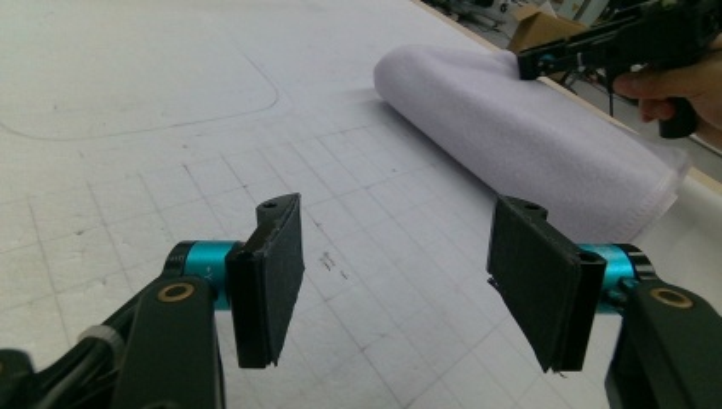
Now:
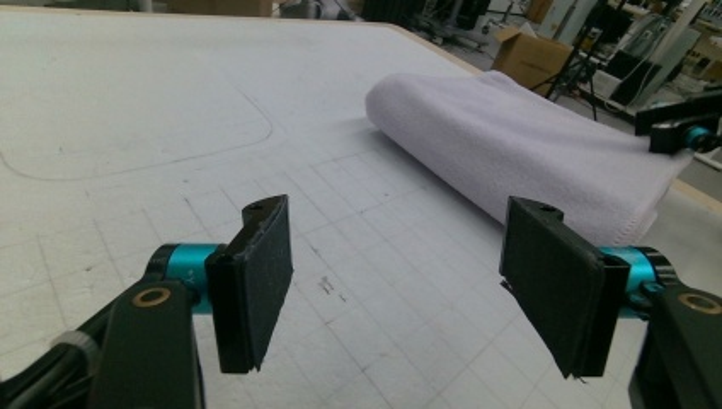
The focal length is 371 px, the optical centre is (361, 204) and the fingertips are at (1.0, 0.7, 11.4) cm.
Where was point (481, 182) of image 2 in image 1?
[490, 158]
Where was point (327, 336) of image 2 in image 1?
[326, 313]
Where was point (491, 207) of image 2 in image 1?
[499, 184]
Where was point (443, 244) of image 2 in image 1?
[450, 224]
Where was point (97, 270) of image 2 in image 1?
[89, 234]
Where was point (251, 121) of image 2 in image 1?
[256, 88]
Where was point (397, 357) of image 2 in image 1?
[398, 337]
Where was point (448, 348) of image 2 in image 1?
[451, 331]
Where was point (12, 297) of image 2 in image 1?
[0, 258]
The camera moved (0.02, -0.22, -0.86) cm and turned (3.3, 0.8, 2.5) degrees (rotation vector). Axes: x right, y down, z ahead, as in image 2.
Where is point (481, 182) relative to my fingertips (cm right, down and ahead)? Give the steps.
Same point in image 1: (490, 158)
Lens distortion: small
Corrected for the turn = (490, 158) rotated by (-3.3, -0.8, -2.5) degrees = (482, 174)
Disparity in y = 174 − 182 = -8 px, too small to triangulate
Estimated depth ≈ 22.8 cm
Right of the camera = (x − centre x) × depth / focal length = (481 − 361) × 22.8 / 371 = 7.4 cm
Down from the camera = (y − centre y) × depth / focal length = (182 − 204) × 22.8 / 371 = -1.4 cm
Offset = (right, down, depth) − fingertips = (7.4, -1.4, 22.8) − (1.0, 0.7, 11.4) = (6.4, -2.1, 11.4) cm
Between the fingers? no
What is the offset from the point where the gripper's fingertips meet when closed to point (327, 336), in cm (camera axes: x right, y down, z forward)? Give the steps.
Same point in image 1: (326, 313)
Lens distortion: small
Corrected for the turn = (326, 313) rotated by (-3.3, -0.8, -2.5) degrees = (325, 338)
Disparity in x = 325 − 327 = -2 px, too small to triangulate
Estimated depth ≈ 15.0 cm
Right of the camera = (x − centre x) × depth / focal length = (327 − 361) × 15.0 / 371 = -1.4 cm
Down from the camera = (y − centre y) × depth / focal length = (336 − 204) × 15.0 / 371 = 5.3 cm
Offset = (right, down, depth) − fingertips = (-1.4, 5.3, 15.0) − (1.0, 0.7, 11.4) = (-2.4, 4.6, 3.6) cm
Between the fingers? no
